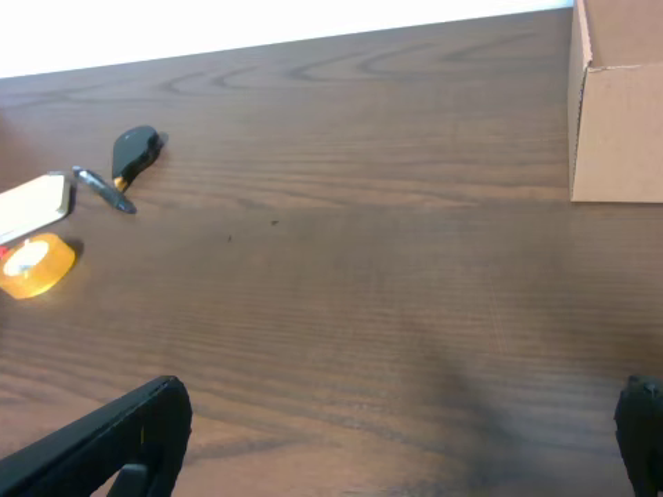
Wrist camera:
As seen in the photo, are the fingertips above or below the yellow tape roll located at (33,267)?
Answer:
In the photo, the fingertips are below the yellow tape roll located at (33,267).
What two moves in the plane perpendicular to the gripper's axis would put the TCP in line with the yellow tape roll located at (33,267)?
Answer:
In gripper coordinates, pointing the fingers straight at the yellow tape roll located at (33,267) calls for a shift of 288 mm left and 89 mm down.
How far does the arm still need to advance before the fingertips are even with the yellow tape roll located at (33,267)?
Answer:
Close to 238 mm.
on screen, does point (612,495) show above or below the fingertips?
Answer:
Point (612,495) appears below the fingertips in the picture.
